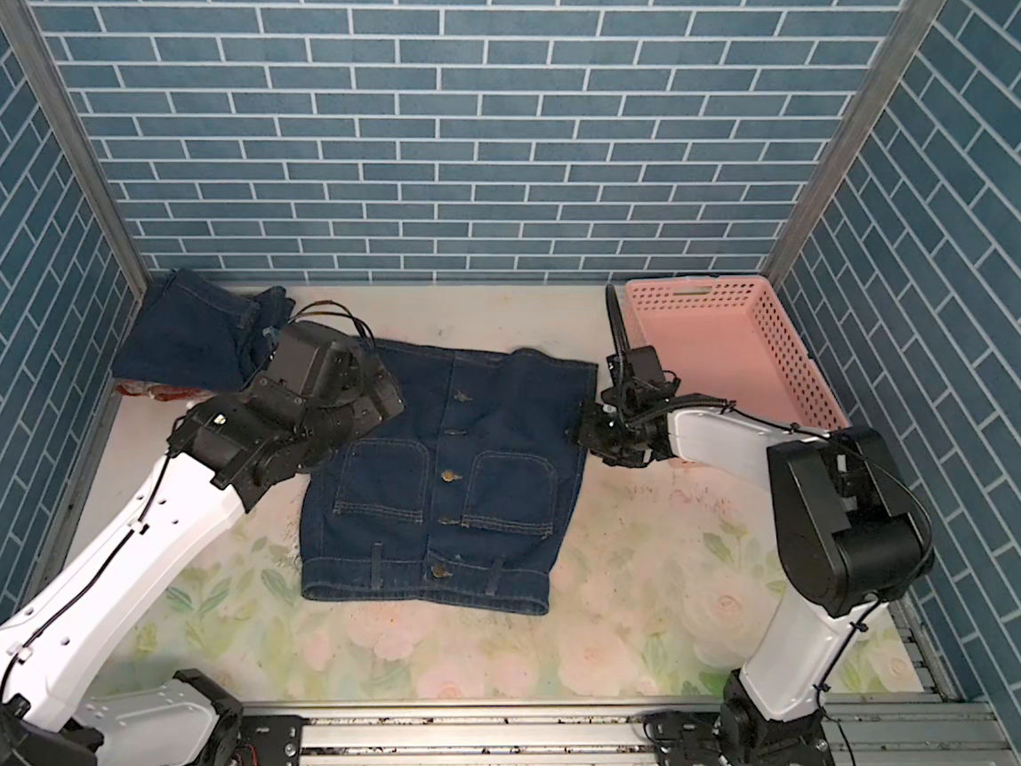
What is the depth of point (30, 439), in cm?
92.3
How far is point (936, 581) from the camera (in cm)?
86.7
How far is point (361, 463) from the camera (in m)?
0.986
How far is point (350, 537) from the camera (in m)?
0.911
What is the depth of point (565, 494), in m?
0.950
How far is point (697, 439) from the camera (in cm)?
68.6
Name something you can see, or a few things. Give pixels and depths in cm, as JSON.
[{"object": "blue denim skirt", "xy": [189, 332], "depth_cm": 106.0}]
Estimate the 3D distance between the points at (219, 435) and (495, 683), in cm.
52.0
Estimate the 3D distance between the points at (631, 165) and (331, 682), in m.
0.890
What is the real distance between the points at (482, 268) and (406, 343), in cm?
23.8
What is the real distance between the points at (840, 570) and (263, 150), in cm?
94.2
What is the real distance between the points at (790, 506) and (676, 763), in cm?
40.7
